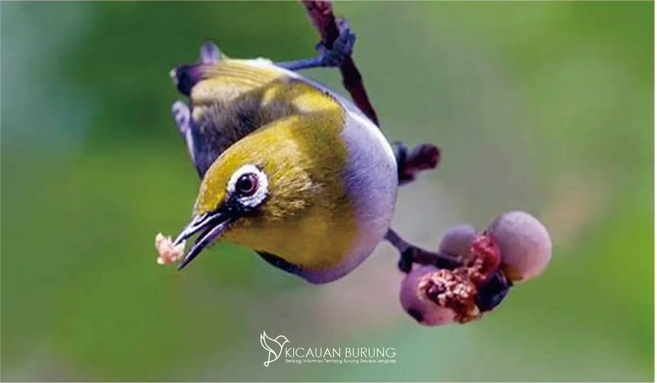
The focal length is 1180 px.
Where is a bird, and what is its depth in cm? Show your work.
Pixel: (283, 163)
Edge pixels: (198, 63), (364, 259)
Size in the image = √((364 − 198)² + (259 − 63)²) = 257 px
True size ≈ 4.4 cm
Distance = focal length × true size / size in the image = 1180 × 4.4 / 257 = 20.2 cm
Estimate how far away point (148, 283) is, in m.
0.21
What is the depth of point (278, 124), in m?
0.20
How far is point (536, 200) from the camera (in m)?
0.21
